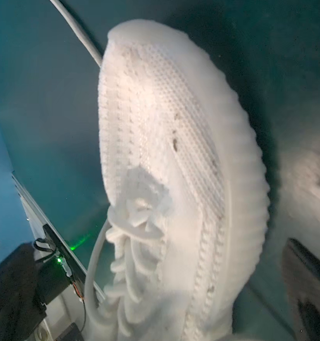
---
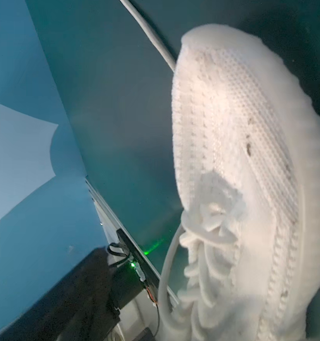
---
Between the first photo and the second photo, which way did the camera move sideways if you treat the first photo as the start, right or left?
Left.
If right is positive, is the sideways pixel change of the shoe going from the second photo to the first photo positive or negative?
Negative.
